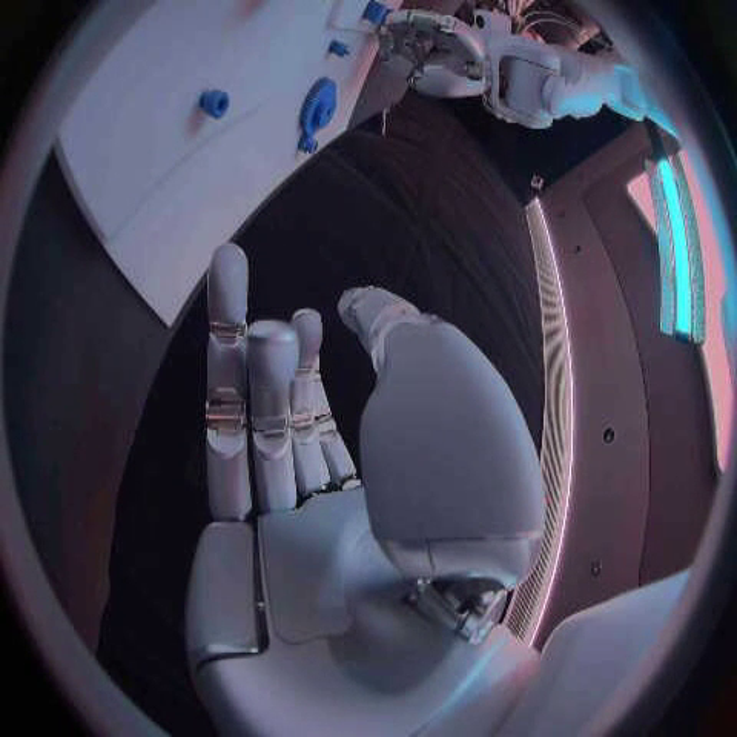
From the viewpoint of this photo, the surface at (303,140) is 191 millimeters away.
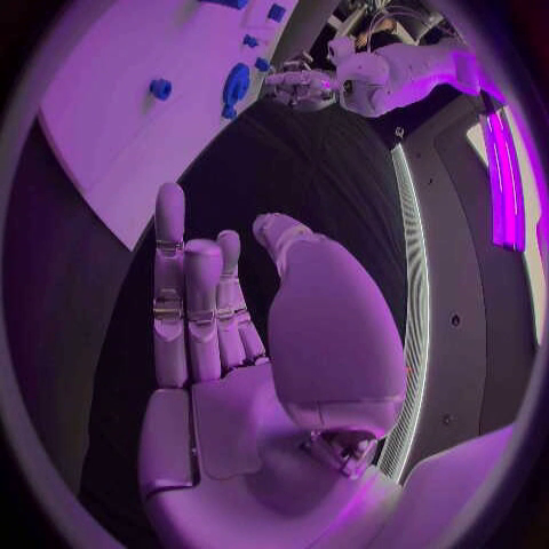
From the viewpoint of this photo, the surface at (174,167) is 170 millimeters away.
